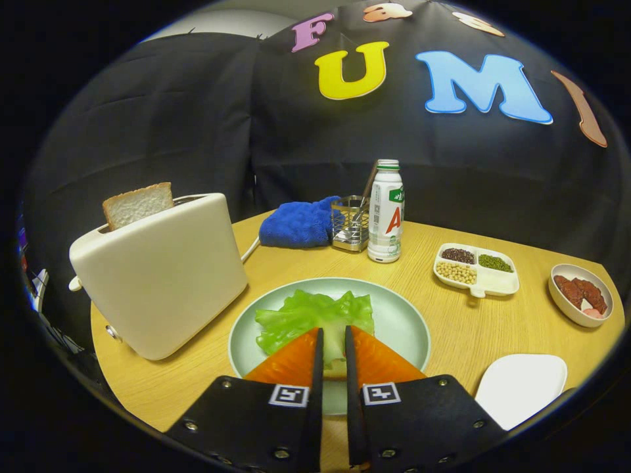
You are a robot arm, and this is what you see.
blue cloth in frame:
YES
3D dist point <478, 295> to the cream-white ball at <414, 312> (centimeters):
not visible
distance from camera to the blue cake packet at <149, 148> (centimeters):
no blue cake packet visible
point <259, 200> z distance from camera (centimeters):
105.6
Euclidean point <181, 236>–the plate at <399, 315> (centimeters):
27.0
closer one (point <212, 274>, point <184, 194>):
point <212, 274>
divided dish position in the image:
<488, 279>
